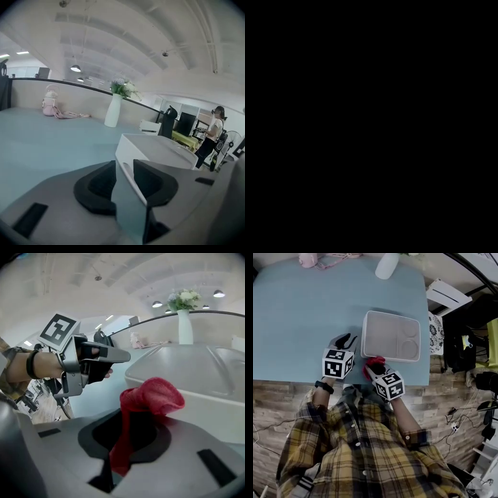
### What depth would a depth sensor at the camera report for point (x=161, y=314)?
373.1 centimeters

### What depth would a depth sensor at the camera report for point (x=111, y=306)?
268.2 centimeters

### What depth would a depth sensor at the camera report for point (x=86, y=358)?
11.9 centimeters

### What depth would a depth sensor at the camera report for point (x=69, y=377)?
11.4 centimeters

